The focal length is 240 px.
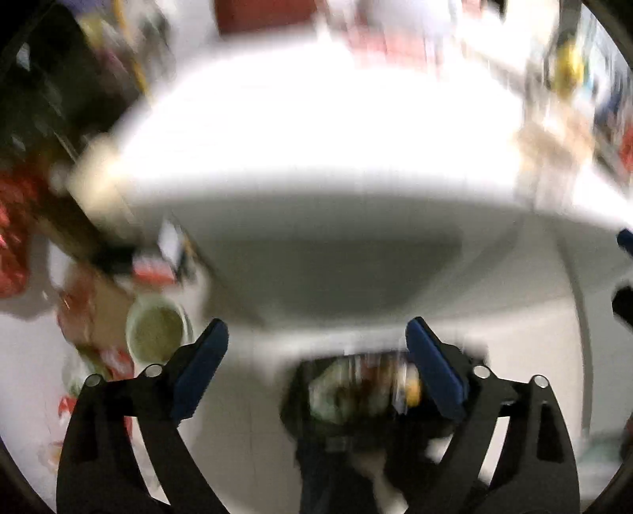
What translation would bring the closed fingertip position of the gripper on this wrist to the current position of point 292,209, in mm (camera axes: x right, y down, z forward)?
(-16, -66, 24)

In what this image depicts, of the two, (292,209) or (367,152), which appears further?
(292,209)

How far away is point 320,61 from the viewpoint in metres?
0.200

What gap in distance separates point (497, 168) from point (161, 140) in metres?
0.237

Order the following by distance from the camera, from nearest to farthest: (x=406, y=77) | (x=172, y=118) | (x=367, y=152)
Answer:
(x=367, y=152) < (x=172, y=118) < (x=406, y=77)

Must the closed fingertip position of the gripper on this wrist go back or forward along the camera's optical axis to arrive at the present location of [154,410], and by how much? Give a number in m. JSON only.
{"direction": "back", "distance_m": 0.080}

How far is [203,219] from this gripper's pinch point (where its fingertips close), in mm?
105

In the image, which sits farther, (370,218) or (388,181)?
(370,218)

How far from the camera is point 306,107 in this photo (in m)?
0.144

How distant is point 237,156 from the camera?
0.121 m

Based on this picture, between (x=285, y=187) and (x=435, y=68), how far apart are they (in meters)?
0.232

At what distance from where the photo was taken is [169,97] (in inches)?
7.04

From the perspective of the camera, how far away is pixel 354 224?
0.173 m

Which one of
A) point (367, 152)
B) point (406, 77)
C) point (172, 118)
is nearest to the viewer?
point (367, 152)

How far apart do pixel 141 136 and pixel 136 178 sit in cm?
6.4

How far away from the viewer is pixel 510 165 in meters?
0.125

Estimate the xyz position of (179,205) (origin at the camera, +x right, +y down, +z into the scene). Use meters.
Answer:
(-0.093, -0.035, 0.141)

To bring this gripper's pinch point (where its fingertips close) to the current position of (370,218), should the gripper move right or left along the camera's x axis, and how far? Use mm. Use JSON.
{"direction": "right", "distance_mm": 36}

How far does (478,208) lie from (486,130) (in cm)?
7.2

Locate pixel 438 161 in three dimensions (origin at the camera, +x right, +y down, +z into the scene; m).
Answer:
(0.069, -0.055, 0.120)

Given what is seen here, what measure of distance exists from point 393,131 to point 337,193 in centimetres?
5.5

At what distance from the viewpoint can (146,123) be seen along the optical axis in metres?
0.155

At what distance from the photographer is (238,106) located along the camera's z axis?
15.1cm

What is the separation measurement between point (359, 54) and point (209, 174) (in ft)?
0.811

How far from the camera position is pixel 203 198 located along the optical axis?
139 millimetres

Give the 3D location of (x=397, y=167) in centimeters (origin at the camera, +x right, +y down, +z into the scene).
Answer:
(4.3, -4.9, 12.2)
